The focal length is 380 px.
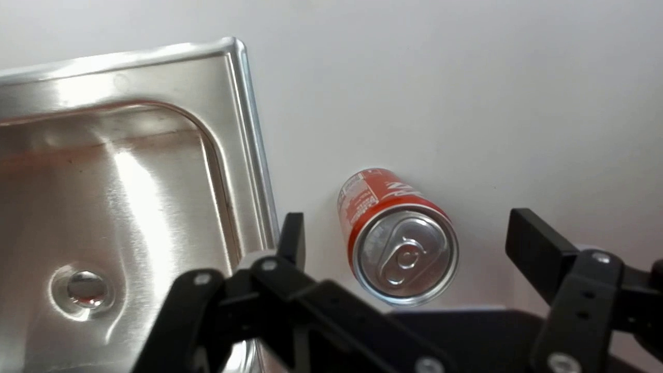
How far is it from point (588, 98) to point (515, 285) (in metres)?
0.156

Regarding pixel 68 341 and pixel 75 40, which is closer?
pixel 75 40

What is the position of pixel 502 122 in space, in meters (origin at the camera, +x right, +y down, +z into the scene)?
(0.125, -0.049, 0.284)

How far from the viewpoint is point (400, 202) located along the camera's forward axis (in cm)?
19.2

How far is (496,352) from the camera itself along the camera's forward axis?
83 millimetres

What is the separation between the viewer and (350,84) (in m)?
0.273

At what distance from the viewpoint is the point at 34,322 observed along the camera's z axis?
30.6cm

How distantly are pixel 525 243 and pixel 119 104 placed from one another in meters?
0.264

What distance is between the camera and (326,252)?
30.1 centimetres

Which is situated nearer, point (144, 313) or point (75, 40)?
point (75, 40)

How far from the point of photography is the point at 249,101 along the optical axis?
270mm

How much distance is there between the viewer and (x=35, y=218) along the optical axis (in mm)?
288

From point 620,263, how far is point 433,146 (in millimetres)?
181

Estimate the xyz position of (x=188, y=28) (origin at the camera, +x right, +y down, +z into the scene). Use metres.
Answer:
(-0.100, -0.109, 0.259)

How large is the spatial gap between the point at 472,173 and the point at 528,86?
0.242 ft

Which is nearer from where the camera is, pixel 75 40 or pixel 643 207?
pixel 75 40

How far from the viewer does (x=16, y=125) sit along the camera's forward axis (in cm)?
27.0

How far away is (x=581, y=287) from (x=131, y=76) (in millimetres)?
277

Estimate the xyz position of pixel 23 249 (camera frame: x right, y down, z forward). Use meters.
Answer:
(-0.239, 0.048, 0.293)

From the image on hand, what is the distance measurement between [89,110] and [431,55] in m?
0.243

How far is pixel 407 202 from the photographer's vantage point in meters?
0.193
